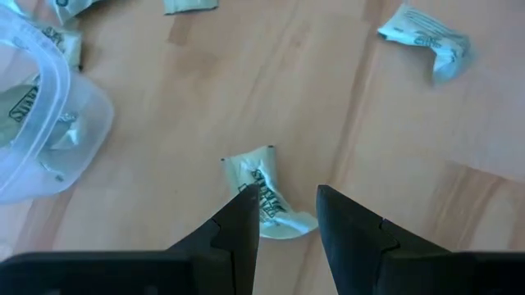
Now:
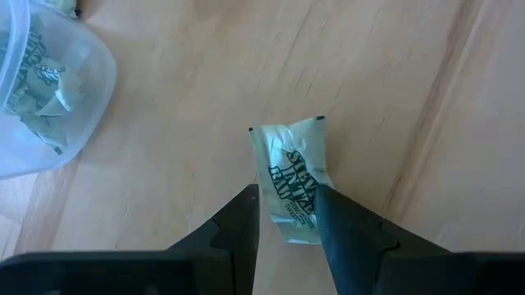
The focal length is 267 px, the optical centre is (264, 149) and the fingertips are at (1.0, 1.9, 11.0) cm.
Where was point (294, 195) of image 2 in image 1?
[260, 203]
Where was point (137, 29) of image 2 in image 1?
[131, 81]
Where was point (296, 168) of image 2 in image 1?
[259, 183]
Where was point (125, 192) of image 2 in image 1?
[116, 209]
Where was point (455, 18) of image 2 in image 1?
[357, 76]
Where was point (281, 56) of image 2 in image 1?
[241, 107]
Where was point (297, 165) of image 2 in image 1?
[259, 181]
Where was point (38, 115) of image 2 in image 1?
[50, 148]
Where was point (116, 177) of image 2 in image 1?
[109, 197]
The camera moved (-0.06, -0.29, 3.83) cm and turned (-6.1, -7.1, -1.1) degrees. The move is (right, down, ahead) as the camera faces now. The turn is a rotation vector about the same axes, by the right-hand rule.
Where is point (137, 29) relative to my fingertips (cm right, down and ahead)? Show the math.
In image 1: (131, 81)
Lens distortion: small
With the camera's turn undone = (131, 81) rotated by (6.1, 7.1, 1.1) degrees = (168, 52)
Parallax in x = 168 − 137 = 31 px
Pixels from centre = 168 − 264 = -96 px
Depth = (focal length × move right − pixels from centre × move ahead) ÷ parallax = (267 × (-0.06) − (-96) × 3.83) ÷ 31 = (-16.02 − (-367.68)) ÷ 31 = 351.66 ÷ 31 = 11.3 cm
Right of the camera = (x − centre x) × depth ÷ focal length = (137 − 264) × 11.3 ÷ 267 = -5.4 cm
Down from the camera = (y − centre y) × depth ÷ focal length = (29 − 149) × 11.3 ÷ 267 = -5.1 cm
Offset = (right, down, depth) − fingertips = (-5.4, -5.1, 11.3) − (1.0, 1.9, 11.0) = (-6.4, -7.0, 0.3) cm
If I closed now, would that point be between the fingertips? no
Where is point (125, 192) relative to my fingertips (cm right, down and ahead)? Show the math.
In image 1: (116, 209)
Lens distortion: small
With the camera's turn undone = (116, 209) rotated by (6.1, 7.1, 1.1) degrees = (158, 175)
Parallax in x = 158 − 125 = 33 px
Pixels from centre = 158 − 264 = -106 px
Depth = (focal length × move right − pixels from centre × move ahead) ÷ parallax = (267 × (-0.06) − (-106) × 3.83) ÷ 33 = (-16.02 − (-405.98)) ÷ 33 = 389.96 ÷ 33 = 11.8 cm
Right of the camera = (x − centre x) × depth ÷ focal length = (125 − 264) × 11.8 ÷ 267 = -6.1 cm
Down from the camera = (y − centre y) × depth ÷ focal length = (192 − 149) × 11.8 ÷ 267 = 1.9 cm
Offset = (right, down, depth) − fingertips = (-6.1, 1.9, 11.8) − (1.0, 1.9, 11.0) = (-7.1, 0.0, 0.8) cm
If I closed now, would that point be between the fingertips? no
